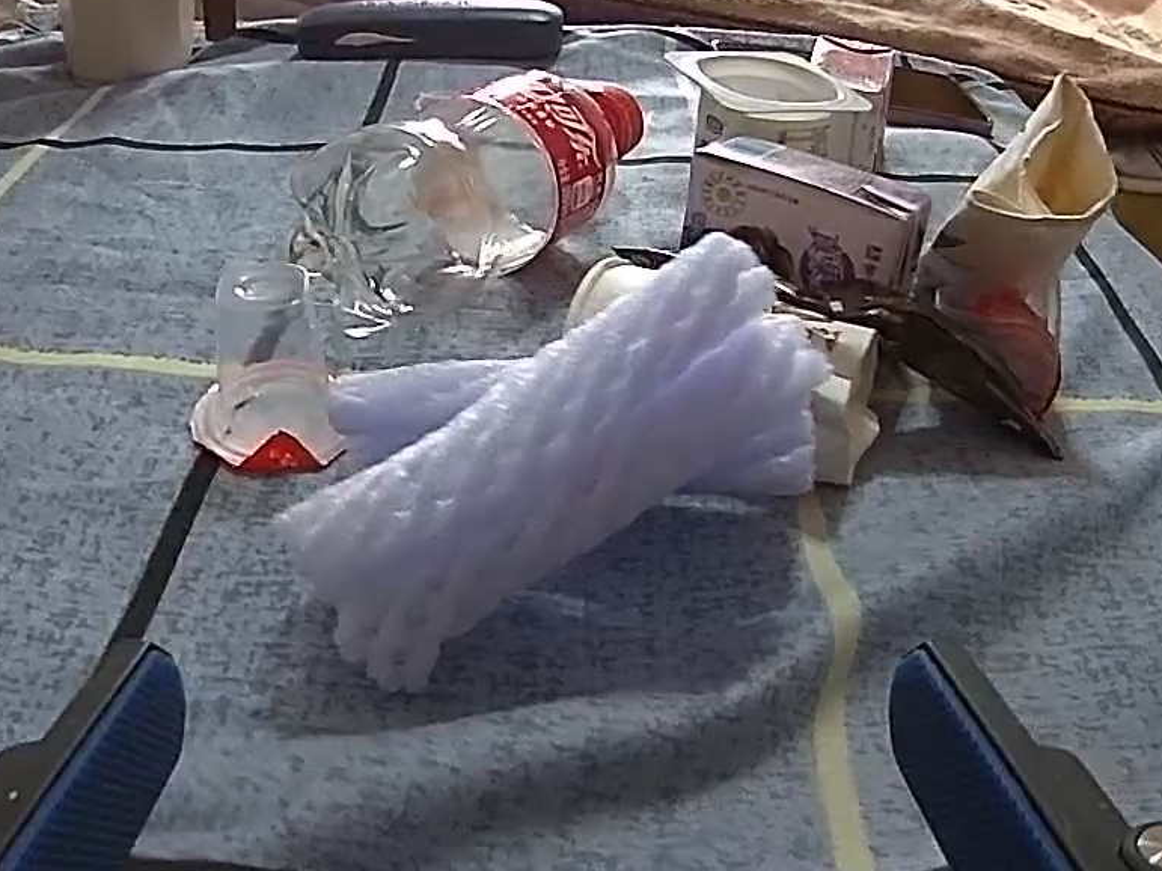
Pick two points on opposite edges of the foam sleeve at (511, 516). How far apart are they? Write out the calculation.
Actual size ≈ 10.9 cm
Endpoints: (336, 629), (800, 332)
Size in the image = sqrt((800 - 336)^2 + (629 - 332)^2) = 551 px
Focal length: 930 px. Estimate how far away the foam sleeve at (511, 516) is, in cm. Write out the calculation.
Depth = focal length * actual size / size in the image = 930 * 10.9 / 551 = 18.4 cm
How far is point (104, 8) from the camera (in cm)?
43.0
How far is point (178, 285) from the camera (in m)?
0.300
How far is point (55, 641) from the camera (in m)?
0.182
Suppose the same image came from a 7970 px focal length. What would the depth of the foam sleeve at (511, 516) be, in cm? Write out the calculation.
Depth = focal length * actual size / size in the image = 7970 * 10.9 / 551 = 157.7 cm
